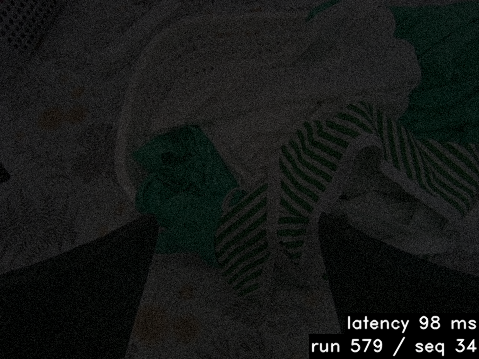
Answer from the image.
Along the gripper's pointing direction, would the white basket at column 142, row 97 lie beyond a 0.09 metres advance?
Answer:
yep
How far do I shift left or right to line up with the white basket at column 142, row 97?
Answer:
left: 0.108 metres
